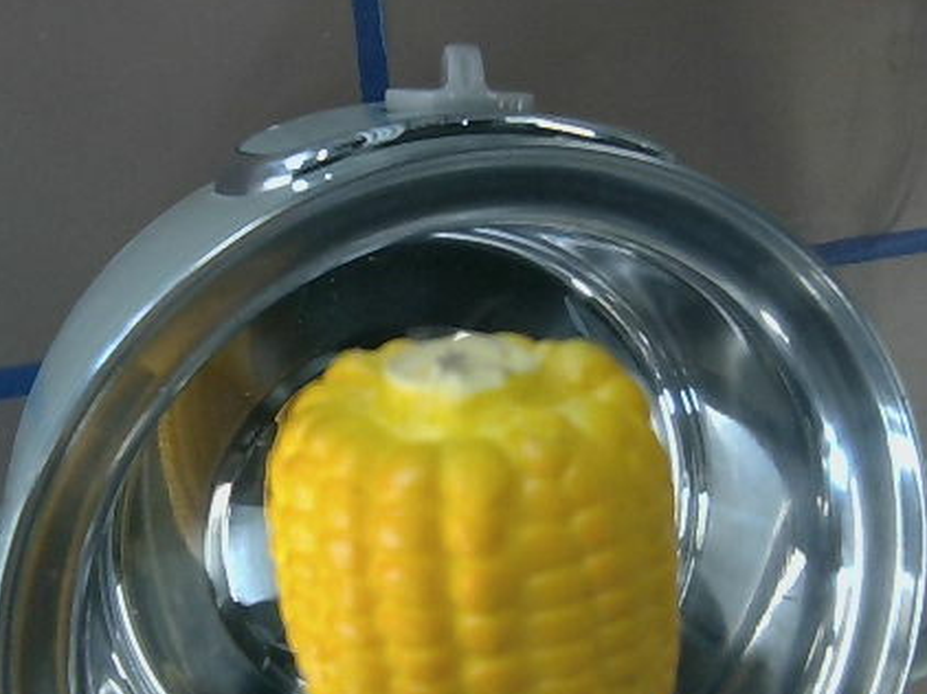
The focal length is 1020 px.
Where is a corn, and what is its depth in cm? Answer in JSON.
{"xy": [471, 488], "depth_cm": 10.8}
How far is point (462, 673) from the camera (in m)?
0.116
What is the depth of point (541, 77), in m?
0.357
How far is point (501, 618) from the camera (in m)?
0.112
